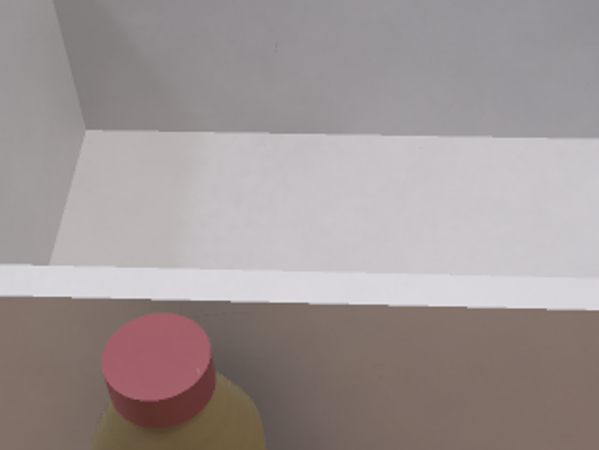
The z-distance from the camera to the point at (x=101, y=239) is 620 mm.
Looking at the point at (x=367, y=53) and the point at (x=580, y=417), the one further back is the point at (x=367, y=53).
A straight line from the point at (x=406, y=443) to the point at (x=245, y=12) would be 204 mm long.
